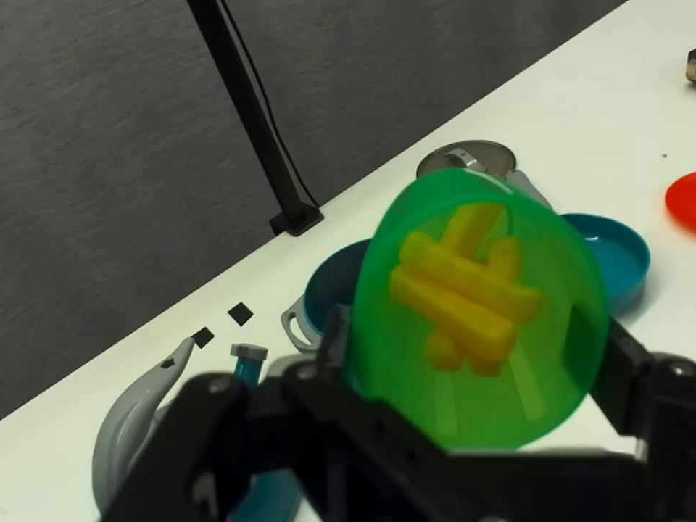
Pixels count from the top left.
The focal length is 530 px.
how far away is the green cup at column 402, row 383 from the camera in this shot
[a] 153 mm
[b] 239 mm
[a]

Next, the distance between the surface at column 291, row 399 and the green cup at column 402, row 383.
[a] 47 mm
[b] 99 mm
[a]

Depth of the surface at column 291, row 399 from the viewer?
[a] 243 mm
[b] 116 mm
[b]

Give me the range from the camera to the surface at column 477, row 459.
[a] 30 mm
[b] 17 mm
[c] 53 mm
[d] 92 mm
[d]

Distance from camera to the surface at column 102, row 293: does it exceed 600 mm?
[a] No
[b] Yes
[b]

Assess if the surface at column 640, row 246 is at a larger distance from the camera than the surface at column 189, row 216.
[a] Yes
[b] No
[b]

